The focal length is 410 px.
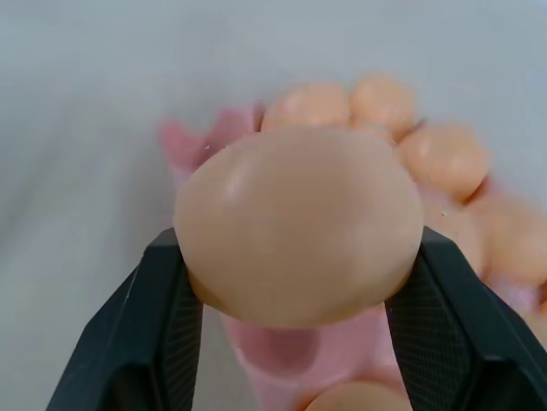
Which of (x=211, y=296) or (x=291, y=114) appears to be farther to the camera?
(x=291, y=114)

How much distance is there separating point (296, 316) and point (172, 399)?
2.4 centimetres

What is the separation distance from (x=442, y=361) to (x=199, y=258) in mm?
44

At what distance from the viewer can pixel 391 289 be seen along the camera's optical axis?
7.4 centimetres

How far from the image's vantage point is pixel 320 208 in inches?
2.80

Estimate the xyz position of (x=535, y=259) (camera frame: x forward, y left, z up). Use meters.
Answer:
(0.156, -0.100, -0.021)

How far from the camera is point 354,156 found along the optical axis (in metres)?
0.08

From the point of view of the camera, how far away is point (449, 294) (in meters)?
0.07

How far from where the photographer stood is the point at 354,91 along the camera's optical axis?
223 mm

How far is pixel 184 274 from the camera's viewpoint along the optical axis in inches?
2.83

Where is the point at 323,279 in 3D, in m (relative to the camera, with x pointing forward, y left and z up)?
(0.070, -0.008, -0.012)

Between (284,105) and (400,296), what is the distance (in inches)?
5.66

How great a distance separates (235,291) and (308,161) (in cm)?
2.7

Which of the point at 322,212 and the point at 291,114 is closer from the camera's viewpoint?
the point at 322,212

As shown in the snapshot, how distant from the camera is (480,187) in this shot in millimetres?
196

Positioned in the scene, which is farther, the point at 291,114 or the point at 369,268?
the point at 291,114

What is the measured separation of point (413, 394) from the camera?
0.08 m

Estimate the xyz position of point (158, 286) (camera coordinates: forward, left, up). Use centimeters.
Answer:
(6.7, 1.9, -1.3)

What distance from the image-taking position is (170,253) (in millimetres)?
74
